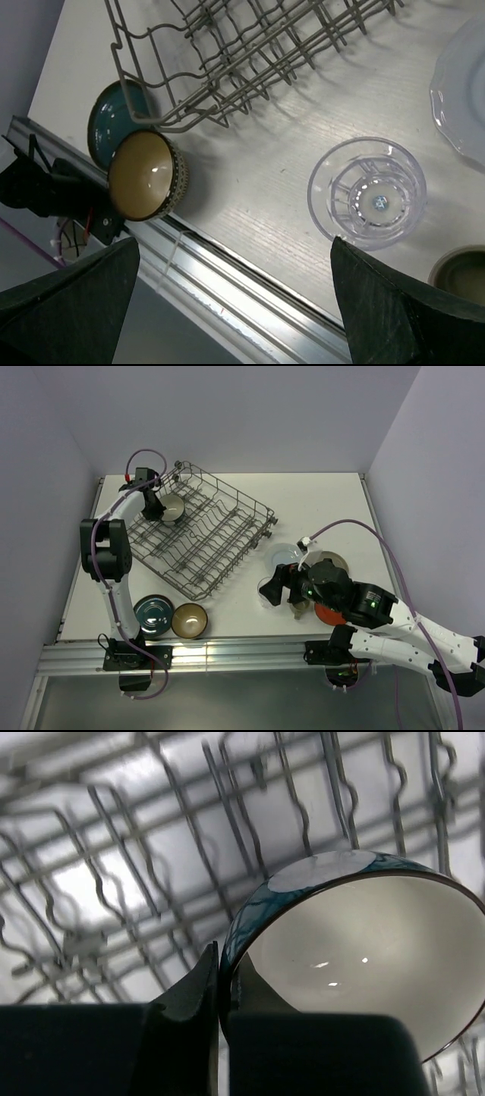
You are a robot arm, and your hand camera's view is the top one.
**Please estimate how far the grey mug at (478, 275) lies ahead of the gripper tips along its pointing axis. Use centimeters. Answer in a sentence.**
In the pointing direction, the distance still to close between the jaws and the grey mug at (478, 275) is 5.0 cm.

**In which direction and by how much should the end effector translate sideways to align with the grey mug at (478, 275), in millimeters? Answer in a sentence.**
Compared with the fingertips, the grey mug at (478, 275) sits off to the side by 195 mm right.

